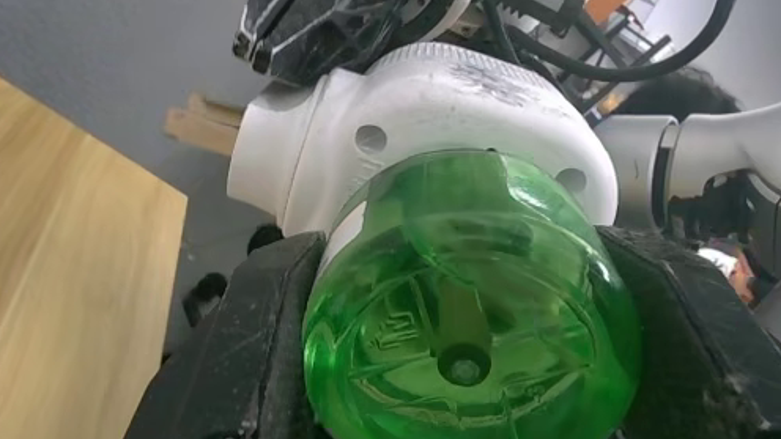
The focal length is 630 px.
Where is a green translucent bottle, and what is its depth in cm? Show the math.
Position in the image: (471, 328)
Opposite edges: (304, 321), (638, 321)
Size in the image = 638 - 304 = 334 px
Physical size ~ 4.1 cm
Distance from the camera = focal length * physical size / size in the image = 630 * 4.1 / 334 = 7.7 cm
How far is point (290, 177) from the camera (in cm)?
11.7
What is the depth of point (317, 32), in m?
0.119
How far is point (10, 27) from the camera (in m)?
0.674
